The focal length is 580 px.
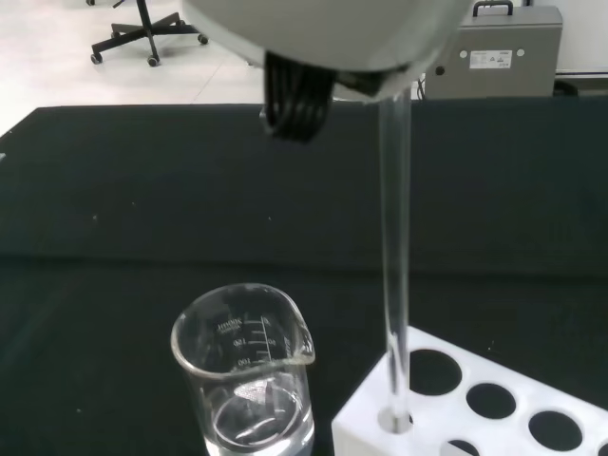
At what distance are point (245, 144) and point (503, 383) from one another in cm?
47.9

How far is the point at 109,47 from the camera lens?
325.7 centimetres

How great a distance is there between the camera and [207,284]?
485 millimetres

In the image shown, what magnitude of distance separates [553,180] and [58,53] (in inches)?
136.95

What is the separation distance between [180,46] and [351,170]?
3.030 metres

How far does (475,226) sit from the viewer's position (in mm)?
515

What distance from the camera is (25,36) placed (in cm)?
380.3

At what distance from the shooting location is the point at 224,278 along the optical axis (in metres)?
0.489

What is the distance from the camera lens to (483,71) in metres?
2.024

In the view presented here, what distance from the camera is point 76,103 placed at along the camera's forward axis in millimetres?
2791

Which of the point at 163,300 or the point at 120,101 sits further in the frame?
the point at 120,101

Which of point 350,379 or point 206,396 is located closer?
point 206,396

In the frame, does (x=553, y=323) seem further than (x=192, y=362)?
Yes

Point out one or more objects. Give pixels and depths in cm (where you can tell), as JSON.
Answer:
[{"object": "beaker", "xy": [244, 380]}, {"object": "glass rod", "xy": [394, 238]}, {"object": "rack", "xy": [455, 404], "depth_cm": 26.3}]

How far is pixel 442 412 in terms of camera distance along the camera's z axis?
0.852 ft

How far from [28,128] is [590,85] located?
7.090ft

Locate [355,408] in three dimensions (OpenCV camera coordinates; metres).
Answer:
(0.022, 0.082, 0.266)

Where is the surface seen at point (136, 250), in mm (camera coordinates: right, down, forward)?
(-157, 20, 535)
